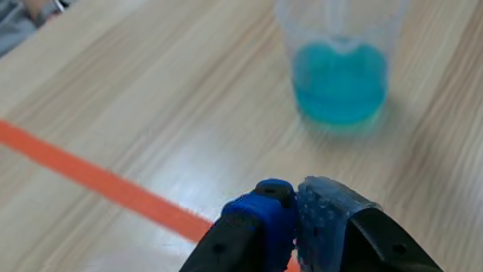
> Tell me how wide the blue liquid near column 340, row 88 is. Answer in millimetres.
Roughly 71 millimetres.
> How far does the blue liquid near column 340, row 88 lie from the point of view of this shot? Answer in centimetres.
It's about 33.8 centimetres away.
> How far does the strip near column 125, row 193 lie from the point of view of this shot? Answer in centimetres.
Around 34.8 centimetres.
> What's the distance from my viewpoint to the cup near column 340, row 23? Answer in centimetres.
38.2 centimetres.
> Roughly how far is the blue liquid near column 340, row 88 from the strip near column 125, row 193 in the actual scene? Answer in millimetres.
~177 millimetres
